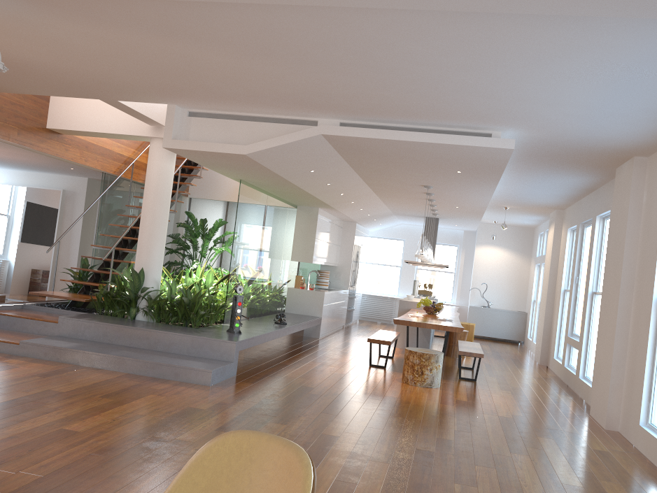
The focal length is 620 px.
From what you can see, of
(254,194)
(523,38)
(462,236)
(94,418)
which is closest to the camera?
(523,38)

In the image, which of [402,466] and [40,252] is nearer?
[402,466]

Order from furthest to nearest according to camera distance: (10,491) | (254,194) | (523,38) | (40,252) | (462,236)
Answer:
1. (462,236)
2. (40,252)
3. (254,194)
4. (523,38)
5. (10,491)

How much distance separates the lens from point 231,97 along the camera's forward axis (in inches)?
225

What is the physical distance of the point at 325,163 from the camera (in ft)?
23.6

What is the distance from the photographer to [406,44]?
3866mm

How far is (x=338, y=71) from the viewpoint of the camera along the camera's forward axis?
457 cm

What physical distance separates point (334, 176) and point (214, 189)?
448cm

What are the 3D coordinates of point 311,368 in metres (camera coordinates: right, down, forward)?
(-0.21, 1.50, 7.63)

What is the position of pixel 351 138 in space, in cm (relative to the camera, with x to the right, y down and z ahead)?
(22, -104, 600)

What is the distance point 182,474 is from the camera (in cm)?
192

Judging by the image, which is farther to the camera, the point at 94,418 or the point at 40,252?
the point at 40,252

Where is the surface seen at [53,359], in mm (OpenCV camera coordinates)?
(-2770, 1136, 6293)

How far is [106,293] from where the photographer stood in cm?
750

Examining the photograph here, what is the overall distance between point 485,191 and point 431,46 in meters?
4.84

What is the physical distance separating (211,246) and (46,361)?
19.3ft

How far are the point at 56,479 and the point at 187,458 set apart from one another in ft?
2.60

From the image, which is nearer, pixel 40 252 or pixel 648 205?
pixel 648 205

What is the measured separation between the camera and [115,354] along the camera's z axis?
20.3ft

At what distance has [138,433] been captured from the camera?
423cm

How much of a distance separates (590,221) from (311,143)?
15.0ft

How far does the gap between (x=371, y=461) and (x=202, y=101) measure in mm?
3706

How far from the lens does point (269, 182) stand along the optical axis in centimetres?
807
